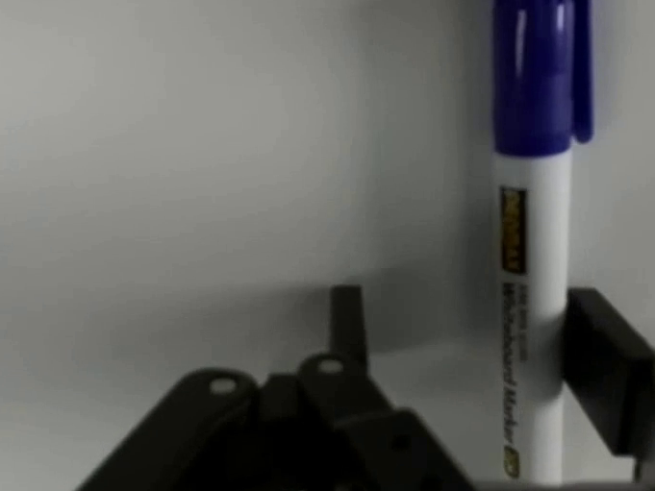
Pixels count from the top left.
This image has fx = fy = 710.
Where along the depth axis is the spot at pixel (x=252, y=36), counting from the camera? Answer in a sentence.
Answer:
The range from the camera to the spot at pixel (x=252, y=36) is 149 millimetres.
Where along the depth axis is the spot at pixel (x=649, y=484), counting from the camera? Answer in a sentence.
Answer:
The range from the camera to the spot at pixel (x=649, y=484) is 100 millimetres.
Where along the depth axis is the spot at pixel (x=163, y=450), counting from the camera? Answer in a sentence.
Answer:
The range from the camera to the spot at pixel (x=163, y=450) is 102 millimetres.
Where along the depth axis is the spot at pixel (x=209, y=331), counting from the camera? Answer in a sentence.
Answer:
The range from the camera to the spot at pixel (x=209, y=331) is 178 millimetres.
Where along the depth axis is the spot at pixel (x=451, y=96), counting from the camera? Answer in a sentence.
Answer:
The range from the camera to the spot at pixel (x=451, y=96) is 152 millimetres.
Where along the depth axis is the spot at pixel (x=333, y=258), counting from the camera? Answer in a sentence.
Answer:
The range from the camera to the spot at pixel (x=333, y=258) is 168 millimetres.
